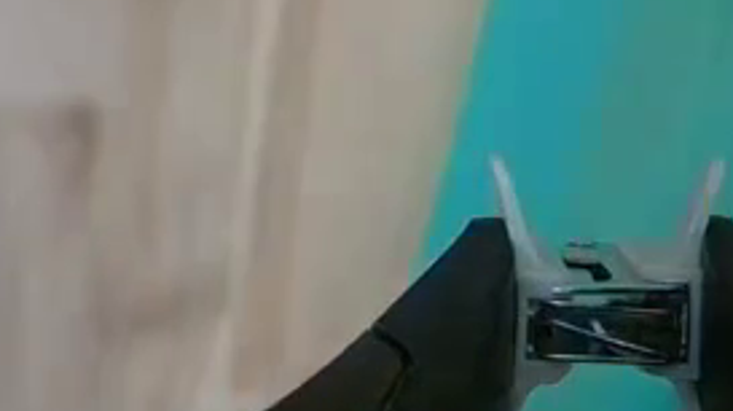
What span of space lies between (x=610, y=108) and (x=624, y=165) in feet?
0.09

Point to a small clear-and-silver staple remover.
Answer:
(608, 323)

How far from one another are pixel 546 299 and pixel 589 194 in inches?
9.67

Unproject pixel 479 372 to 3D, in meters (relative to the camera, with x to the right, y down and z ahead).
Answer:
(0.009, 0.013, 0.070)

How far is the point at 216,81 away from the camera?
254 millimetres

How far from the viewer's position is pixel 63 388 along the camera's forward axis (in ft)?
0.91

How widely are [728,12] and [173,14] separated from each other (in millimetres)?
210

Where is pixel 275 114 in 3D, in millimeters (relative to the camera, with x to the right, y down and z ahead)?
(-26, -27, 265)

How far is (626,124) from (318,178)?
0.408 ft

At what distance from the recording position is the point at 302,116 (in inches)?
10.59

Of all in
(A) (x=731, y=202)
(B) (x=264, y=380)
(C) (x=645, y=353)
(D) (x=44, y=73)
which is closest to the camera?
(C) (x=645, y=353)

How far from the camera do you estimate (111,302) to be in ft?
0.89

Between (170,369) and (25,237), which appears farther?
(170,369)

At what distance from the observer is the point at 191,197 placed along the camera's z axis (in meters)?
0.27

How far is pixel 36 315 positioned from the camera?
0.26 meters

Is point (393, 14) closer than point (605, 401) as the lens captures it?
Yes

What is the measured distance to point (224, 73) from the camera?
9.99 inches

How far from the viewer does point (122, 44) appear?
0.24 metres
